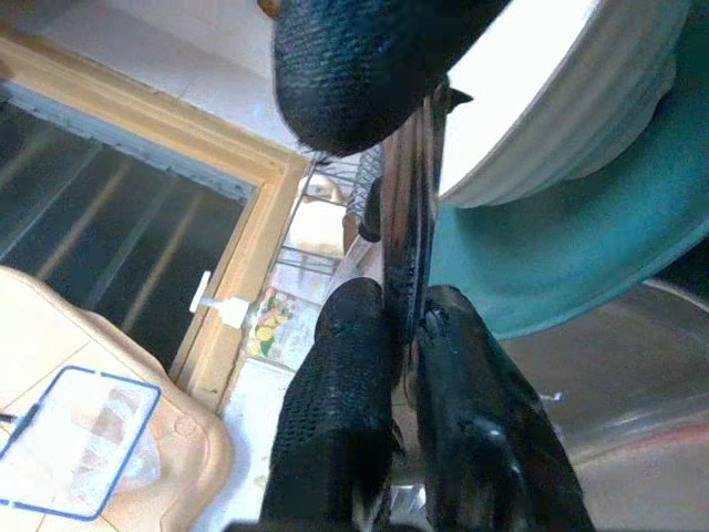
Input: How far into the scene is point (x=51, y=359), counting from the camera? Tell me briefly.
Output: 46.7 cm or so.
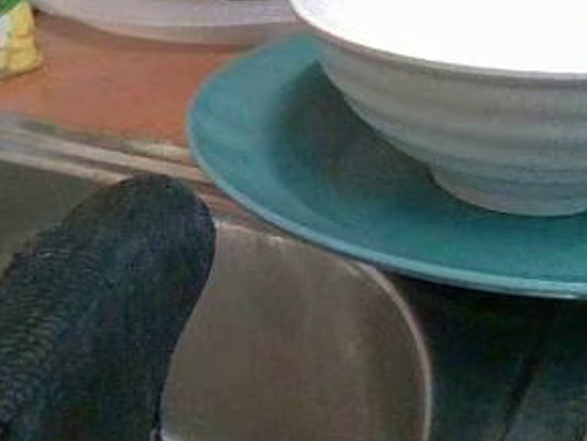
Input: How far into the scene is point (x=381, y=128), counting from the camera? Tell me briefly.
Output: 23.4 cm or so.
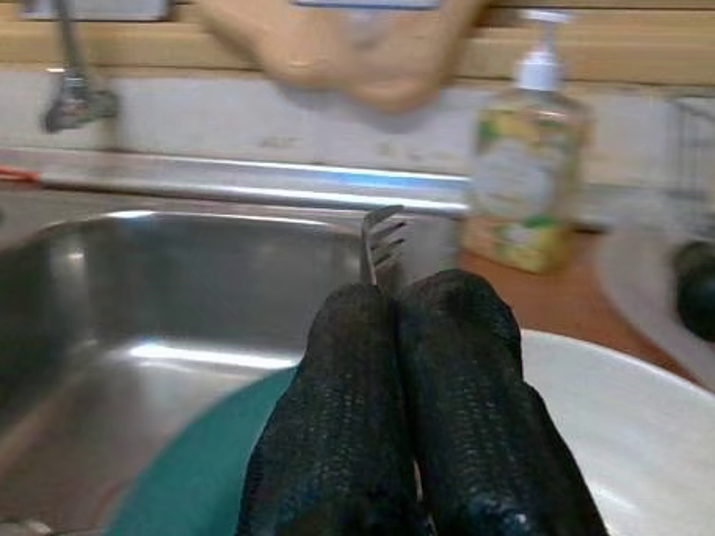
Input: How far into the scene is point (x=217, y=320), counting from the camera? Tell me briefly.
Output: 57.7 cm or so.
